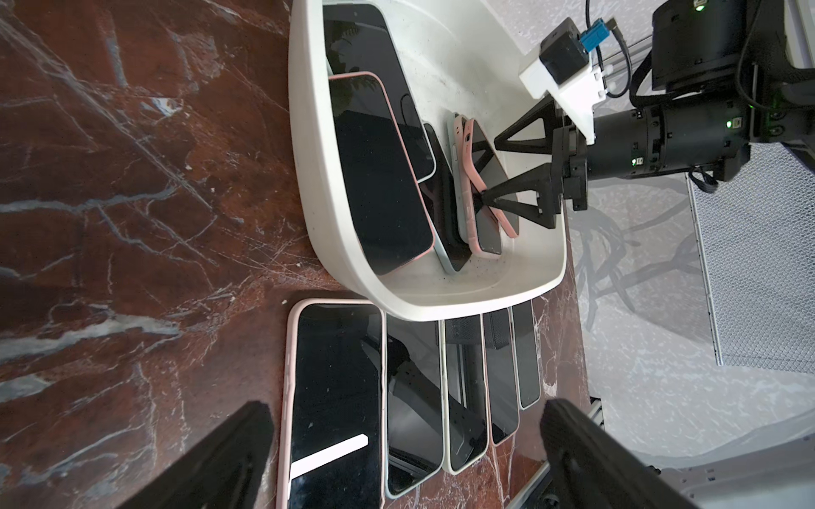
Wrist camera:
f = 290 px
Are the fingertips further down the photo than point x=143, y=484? No
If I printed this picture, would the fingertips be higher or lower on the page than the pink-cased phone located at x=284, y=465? Higher
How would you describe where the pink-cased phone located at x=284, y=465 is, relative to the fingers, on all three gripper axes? Left by 7.2 cm, down by 9.4 cm, forward by 3.6 cm
